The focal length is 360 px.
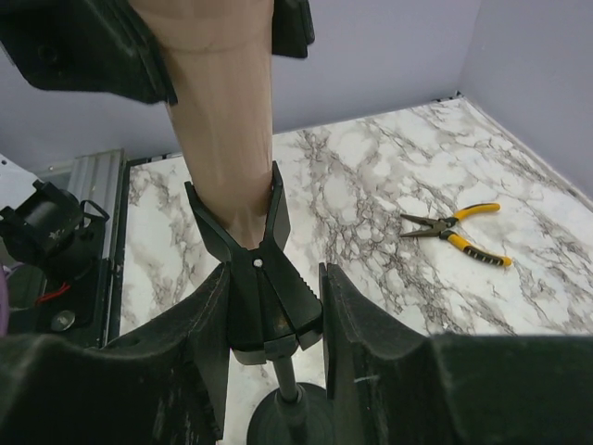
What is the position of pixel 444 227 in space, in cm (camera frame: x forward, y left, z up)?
(52.9, -21.2, -0.4)

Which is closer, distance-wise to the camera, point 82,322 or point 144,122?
point 82,322

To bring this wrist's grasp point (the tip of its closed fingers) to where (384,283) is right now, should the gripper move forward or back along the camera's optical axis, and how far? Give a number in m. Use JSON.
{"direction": "forward", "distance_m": 0.339}

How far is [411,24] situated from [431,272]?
49.4 cm

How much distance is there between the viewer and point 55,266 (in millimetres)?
480

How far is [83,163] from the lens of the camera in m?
0.705

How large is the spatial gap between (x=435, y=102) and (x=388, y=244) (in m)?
0.411

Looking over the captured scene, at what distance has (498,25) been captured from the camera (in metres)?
0.675

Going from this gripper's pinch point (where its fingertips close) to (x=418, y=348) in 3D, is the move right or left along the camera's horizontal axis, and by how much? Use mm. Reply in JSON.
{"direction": "right", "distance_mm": 17}

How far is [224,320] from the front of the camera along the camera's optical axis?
0.089m

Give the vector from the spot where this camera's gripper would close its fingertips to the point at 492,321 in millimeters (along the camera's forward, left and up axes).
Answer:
(293, -243, -99)

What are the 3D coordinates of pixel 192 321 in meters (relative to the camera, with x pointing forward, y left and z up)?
(0.090, 0.026, -0.024)

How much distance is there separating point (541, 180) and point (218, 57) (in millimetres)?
665

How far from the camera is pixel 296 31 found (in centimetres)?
10.0

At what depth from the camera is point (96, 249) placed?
547 mm

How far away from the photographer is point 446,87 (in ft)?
2.678

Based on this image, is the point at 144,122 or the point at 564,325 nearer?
the point at 564,325

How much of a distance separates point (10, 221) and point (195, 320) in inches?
17.10

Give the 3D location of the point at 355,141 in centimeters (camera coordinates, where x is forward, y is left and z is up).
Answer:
(69.9, -10.8, 16.1)

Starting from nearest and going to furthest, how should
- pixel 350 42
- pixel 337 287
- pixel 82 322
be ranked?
1. pixel 337 287
2. pixel 82 322
3. pixel 350 42

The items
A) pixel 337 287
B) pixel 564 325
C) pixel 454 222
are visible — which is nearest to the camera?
pixel 337 287

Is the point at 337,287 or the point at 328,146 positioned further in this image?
the point at 328,146

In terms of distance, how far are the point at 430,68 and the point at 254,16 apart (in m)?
0.794

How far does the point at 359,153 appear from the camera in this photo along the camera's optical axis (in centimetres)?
67.5

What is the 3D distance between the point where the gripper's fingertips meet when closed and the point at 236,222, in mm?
28

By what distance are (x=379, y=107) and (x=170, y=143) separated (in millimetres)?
457

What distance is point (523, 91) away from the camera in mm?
653
